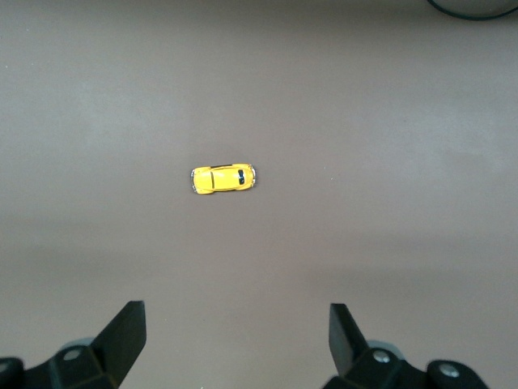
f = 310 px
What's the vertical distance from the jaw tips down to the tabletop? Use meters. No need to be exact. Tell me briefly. The drop is 0.41 metres.
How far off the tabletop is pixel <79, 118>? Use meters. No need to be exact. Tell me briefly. Its height is 0.00 metres.
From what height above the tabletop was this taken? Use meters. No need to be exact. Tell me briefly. It's 0.57 metres up.
